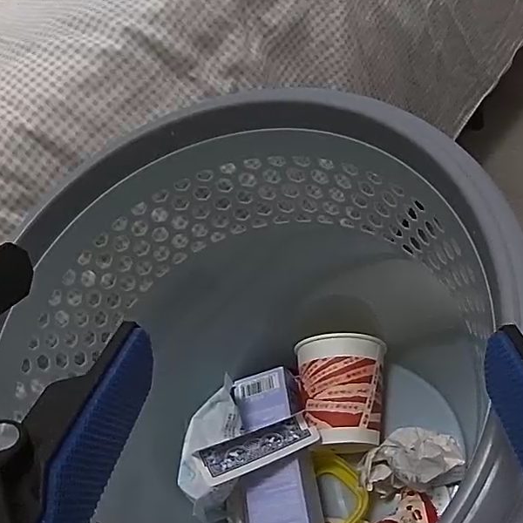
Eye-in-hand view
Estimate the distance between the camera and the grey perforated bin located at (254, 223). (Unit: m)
0.323

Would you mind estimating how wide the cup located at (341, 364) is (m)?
0.059

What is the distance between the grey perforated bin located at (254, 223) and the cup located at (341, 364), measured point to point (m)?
0.129

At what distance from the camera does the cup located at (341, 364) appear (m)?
0.373

